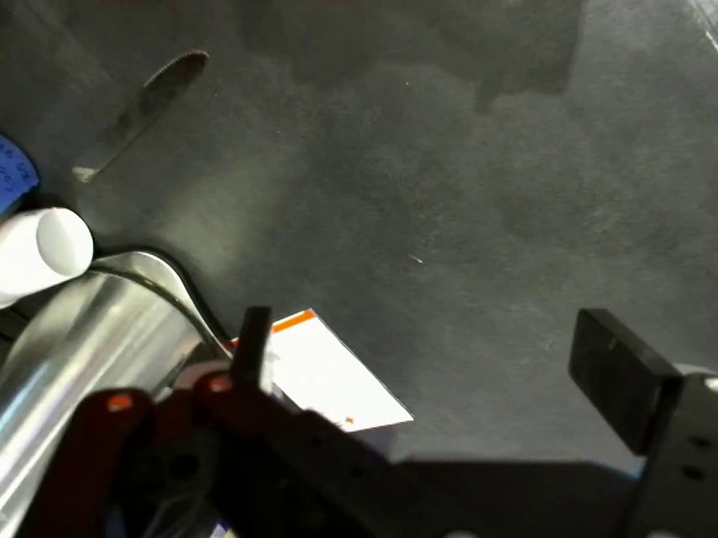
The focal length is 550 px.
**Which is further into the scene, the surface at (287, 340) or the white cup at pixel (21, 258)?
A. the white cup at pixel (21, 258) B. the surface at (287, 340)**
B

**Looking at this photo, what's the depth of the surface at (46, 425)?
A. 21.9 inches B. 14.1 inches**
B

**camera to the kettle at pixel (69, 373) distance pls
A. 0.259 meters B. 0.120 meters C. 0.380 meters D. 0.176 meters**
C

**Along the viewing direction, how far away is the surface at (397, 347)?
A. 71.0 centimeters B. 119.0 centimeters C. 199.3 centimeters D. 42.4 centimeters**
D

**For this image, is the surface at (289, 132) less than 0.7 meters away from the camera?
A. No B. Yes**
B

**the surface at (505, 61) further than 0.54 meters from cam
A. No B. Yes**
A

